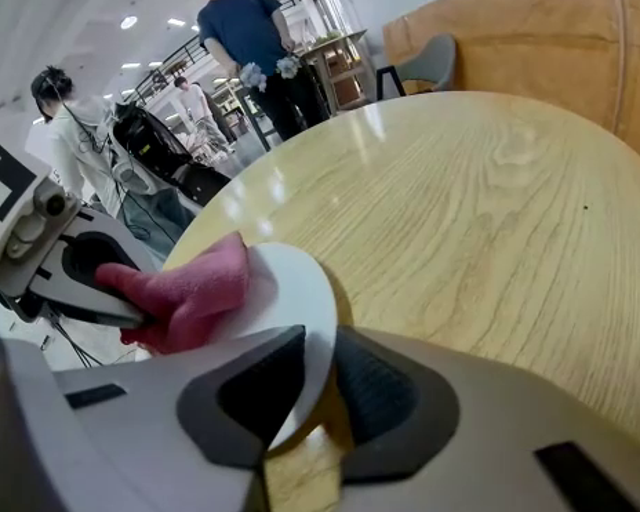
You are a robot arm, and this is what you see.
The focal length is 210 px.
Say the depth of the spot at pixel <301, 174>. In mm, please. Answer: Roughly 261 mm from the viewpoint.
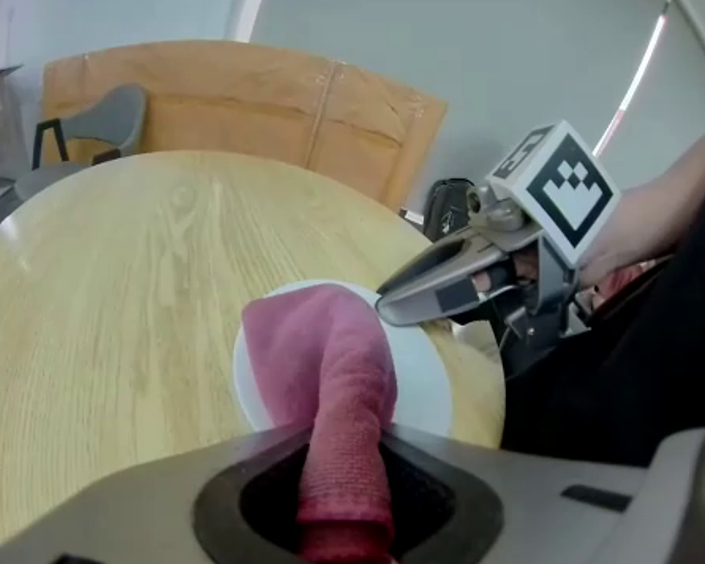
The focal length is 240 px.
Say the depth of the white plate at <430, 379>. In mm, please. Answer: Roughly 170 mm from the viewpoint.
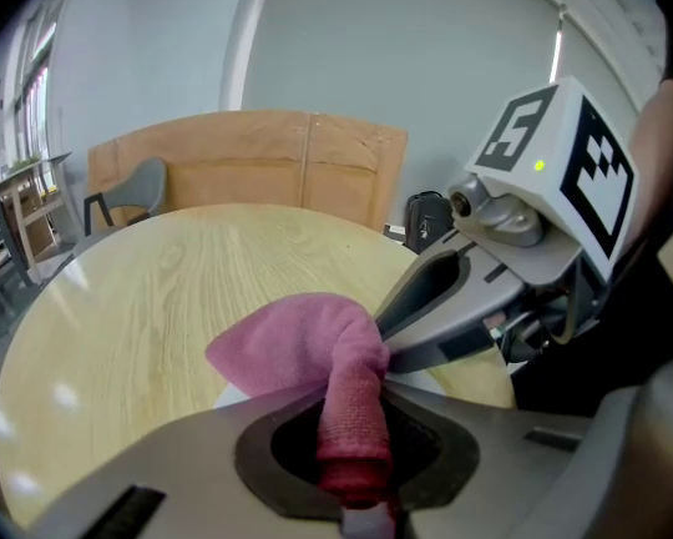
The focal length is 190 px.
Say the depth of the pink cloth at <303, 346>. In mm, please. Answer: Roughly 107 mm from the viewpoint.
